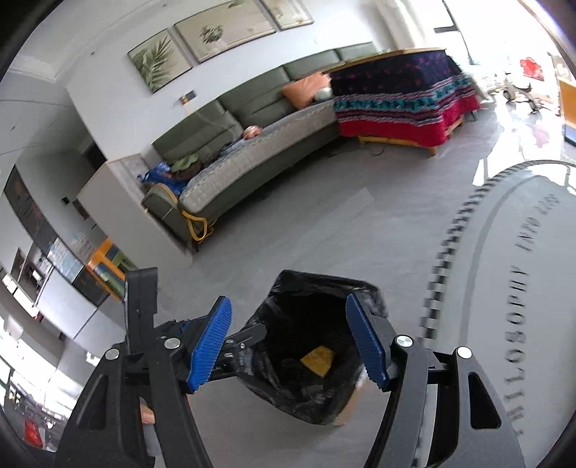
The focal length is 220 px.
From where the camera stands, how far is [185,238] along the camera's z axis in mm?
1422

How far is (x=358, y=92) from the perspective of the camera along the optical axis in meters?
1.18

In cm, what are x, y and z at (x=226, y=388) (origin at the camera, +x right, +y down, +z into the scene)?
(-23.7, 53.6, 66.5)

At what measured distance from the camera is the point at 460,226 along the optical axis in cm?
26.1

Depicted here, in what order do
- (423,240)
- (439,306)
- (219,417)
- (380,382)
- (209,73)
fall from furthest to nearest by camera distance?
(209,73) → (423,240) → (219,417) → (439,306) → (380,382)

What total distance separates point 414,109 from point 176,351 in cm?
138.9

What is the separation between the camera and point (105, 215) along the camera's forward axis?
1020 mm

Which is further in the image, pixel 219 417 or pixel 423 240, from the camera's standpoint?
pixel 423 240

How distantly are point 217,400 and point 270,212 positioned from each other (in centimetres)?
115.0

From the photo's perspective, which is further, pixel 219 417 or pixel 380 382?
pixel 219 417

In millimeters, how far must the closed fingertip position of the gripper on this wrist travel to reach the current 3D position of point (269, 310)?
520

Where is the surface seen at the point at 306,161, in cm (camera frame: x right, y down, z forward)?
(14.0, -70.1, 180.4)

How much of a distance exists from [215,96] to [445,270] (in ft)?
7.64

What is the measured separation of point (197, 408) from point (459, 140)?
2108mm

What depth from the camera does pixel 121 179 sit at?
1.04 meters

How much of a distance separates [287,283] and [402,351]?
23.24 inches

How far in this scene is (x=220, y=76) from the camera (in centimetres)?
167.3

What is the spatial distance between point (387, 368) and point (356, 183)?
1.29 meters

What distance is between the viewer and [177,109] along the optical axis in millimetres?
1658

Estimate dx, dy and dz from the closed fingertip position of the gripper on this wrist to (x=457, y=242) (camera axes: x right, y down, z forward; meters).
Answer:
(0.236, -0.038, 0.119)

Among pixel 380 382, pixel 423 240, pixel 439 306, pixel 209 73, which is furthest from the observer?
pixel 209 73

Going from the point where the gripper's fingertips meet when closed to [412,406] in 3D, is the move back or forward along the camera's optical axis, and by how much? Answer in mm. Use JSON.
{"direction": "back", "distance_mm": 83}

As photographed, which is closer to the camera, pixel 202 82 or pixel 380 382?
pixel 380 382

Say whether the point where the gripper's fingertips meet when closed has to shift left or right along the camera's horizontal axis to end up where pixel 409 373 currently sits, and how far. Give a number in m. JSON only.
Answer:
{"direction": "right", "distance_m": 0.040}

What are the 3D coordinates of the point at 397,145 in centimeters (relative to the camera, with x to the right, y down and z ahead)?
(78.1, -71.5, 136.4)

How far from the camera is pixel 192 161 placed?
1545 millimetres

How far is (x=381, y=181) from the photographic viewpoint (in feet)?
3.77
